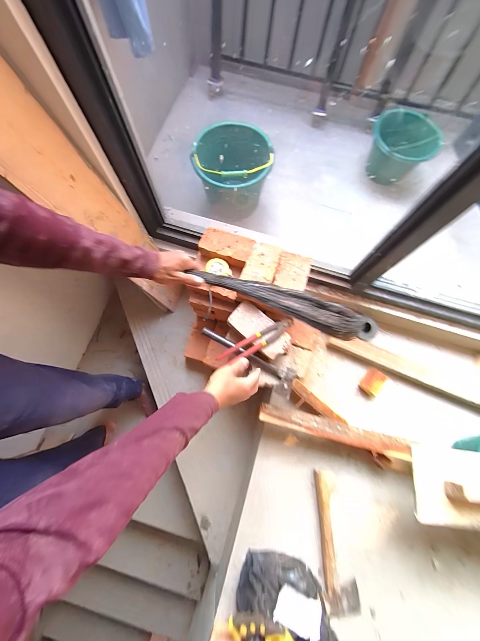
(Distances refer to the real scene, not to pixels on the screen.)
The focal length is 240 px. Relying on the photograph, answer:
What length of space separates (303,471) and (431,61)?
65.81 inches

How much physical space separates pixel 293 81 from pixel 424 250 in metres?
1.01

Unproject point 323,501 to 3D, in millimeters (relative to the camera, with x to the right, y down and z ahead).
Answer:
(229, 495, 669)

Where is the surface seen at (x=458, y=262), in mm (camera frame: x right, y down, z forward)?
(918, -245, 1024)

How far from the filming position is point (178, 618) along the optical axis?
110.7 centimetres

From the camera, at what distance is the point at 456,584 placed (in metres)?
0.61

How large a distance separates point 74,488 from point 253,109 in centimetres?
150.8

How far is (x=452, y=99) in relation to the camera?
109.0 centimetres

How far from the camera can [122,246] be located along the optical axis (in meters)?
0.43

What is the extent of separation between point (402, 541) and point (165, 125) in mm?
1717

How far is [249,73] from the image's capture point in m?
1.15

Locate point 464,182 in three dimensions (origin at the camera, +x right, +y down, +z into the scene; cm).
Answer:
(35.8, -22.0, 38.8)

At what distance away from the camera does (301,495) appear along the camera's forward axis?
69.4 centimetres

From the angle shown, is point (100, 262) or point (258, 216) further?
point (258, 216)

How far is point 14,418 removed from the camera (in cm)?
45.4

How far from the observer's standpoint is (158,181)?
3.650 ft

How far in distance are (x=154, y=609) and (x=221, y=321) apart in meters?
1.40

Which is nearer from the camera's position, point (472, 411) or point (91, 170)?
point (91, 170)

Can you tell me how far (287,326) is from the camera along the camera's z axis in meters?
0.63

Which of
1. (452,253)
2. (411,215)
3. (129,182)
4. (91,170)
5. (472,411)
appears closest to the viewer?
(411,215)

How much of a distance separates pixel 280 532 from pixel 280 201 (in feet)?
3.88

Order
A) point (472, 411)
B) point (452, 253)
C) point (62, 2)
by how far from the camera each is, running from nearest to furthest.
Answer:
point (62, 2) < point (472, 411) < point (452, 253)

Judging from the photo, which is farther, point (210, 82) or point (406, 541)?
point (210, 82)
